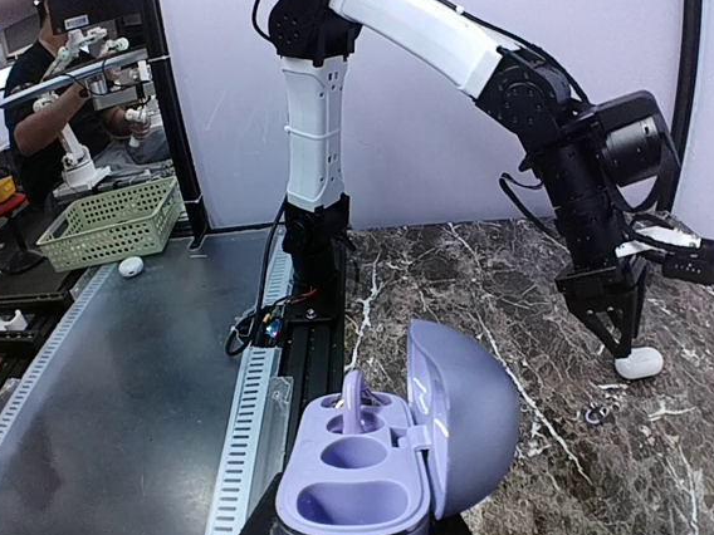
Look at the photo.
How far is the spot at [461, 54] from the spot at [71, 73]?
a. 1660 millimetres
b. 3480 millimetres
c. 792 millimetres
d. 378 millimetres
c
Along the viewing direction, how far away is the spot at [226, 271]?
a. 3179 millimetres
b. 1927 millimetres
c. 1168 millimetres
d. 708 millimetres
d
depth check: the spot at [415, 103] vs the spot at [308, 229], which is farther
a. the spot at [308, 229]
b. the spot at [415, 103]
b
Checking: how far is the spot at [71, 73] from my camera right now?
a. 684 millimetres
b. 367 millimetres
c. 106 millimetres
d. 197 millimetres
a
If you stretched a string from the spot at [226, 271] straight to the spot at [415, 103], how long would it be?
a. 198 millimetres
b. 435 millimetres
b
